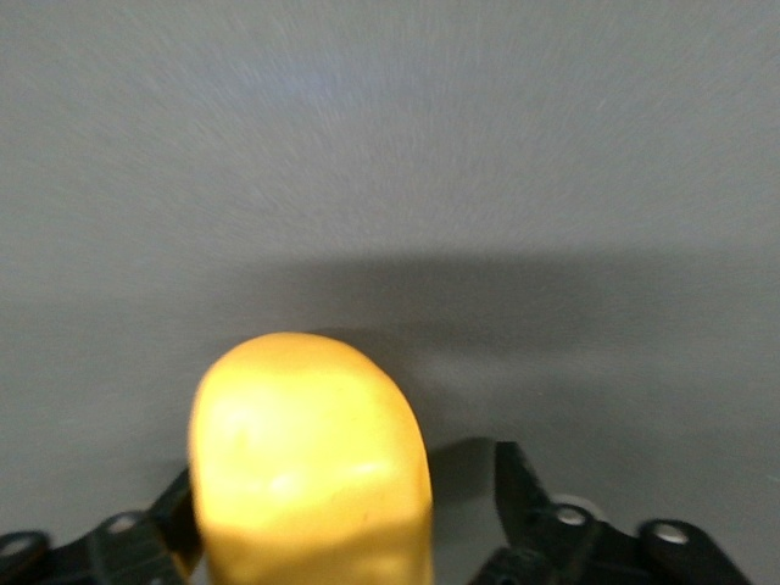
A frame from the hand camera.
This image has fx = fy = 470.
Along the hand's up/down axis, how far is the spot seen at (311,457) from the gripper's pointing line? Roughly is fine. 3 centimeters up.
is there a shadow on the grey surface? yes, there's a dark shadow cast across it.
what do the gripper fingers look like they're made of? black plastic or metal, with metal screws
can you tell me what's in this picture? a smooth, rounded yellow object sits between the black fingers of a gripper, over a plain grey surface with some shadows on it.
